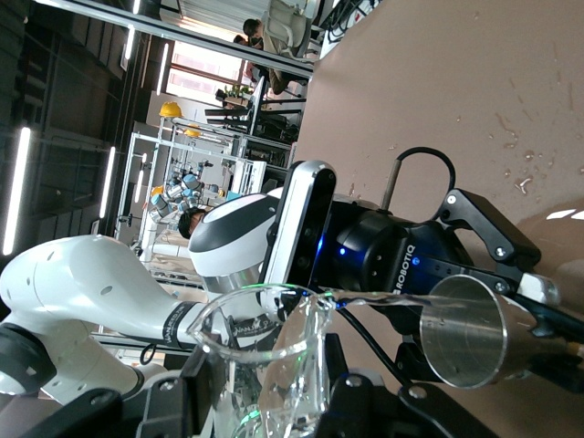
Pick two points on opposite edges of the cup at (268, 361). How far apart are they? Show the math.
Real span ≈ 4.5 cm
Opposite edges: (206, 361), (324, 361)
Apparent span = 324 - 206 = 118 px
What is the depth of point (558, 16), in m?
0.339
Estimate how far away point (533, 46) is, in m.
0.361
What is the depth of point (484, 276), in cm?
18.4
